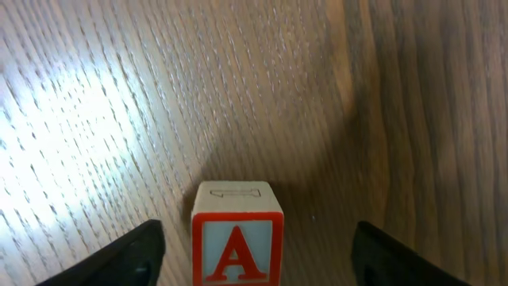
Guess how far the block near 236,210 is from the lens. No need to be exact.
The block near 236,210 sits about 3 in away.
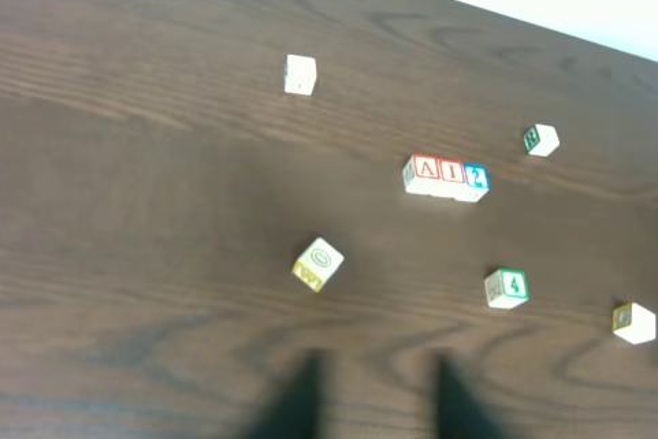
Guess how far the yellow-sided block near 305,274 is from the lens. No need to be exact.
The yellow-sided block near 305,274 sits about 15 in away.
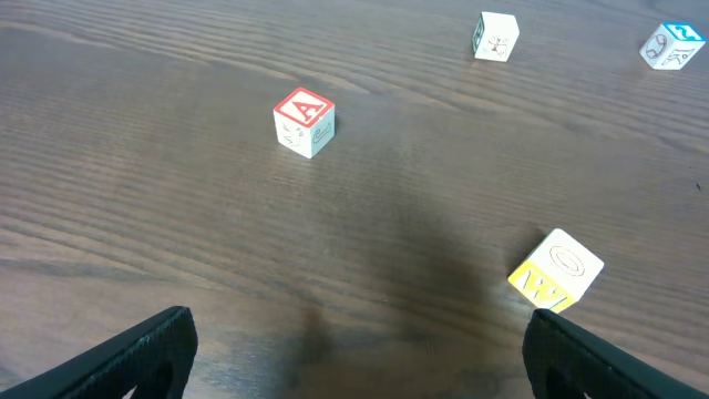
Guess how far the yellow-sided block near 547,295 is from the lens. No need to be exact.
The yellow-sided block near 547,295 sits about 7 in away.
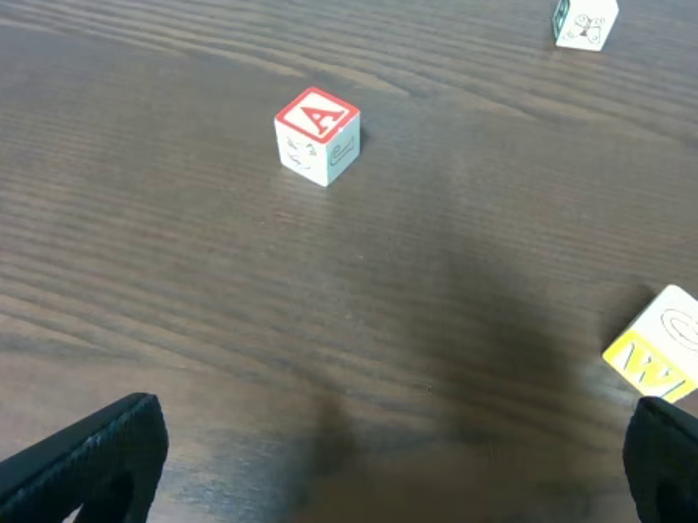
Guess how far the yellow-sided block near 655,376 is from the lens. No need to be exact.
The yellow-sided block near 655,376 sits about 7 in away.
